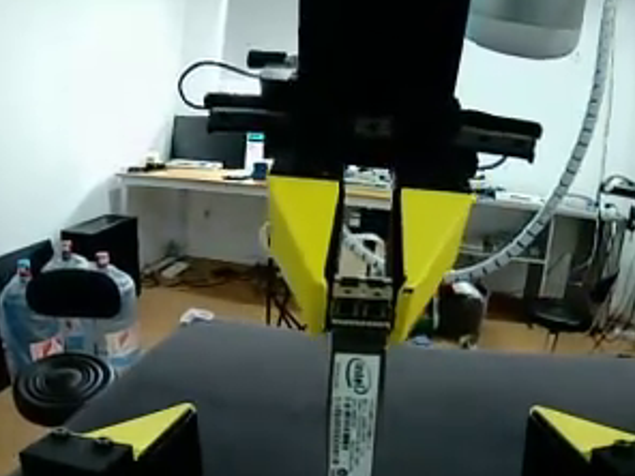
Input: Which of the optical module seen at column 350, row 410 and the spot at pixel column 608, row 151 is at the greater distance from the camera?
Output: the spot at pixel column 608, row 151
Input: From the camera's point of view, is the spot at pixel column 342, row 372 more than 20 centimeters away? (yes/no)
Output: no
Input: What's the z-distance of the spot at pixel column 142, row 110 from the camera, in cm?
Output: 282.2 centimeters
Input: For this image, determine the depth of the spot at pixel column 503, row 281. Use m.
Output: 2.765 meters
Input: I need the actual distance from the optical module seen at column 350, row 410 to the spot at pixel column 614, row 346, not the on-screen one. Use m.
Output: 2.726 meters
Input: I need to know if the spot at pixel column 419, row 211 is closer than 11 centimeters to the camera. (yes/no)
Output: no
